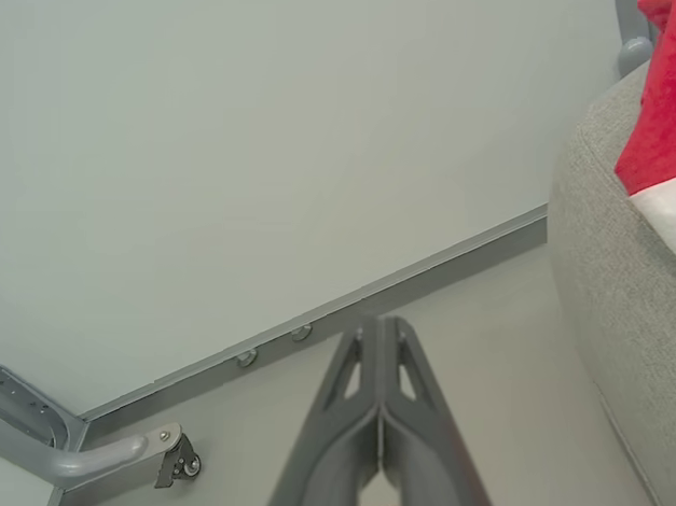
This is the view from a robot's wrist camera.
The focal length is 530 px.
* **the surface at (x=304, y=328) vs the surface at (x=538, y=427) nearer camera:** The surface at (x=538, y=427)
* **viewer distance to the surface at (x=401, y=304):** 81 cm
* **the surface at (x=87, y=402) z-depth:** 86 cm
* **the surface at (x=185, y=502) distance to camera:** 73 cm
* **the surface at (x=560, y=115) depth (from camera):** 63 cm
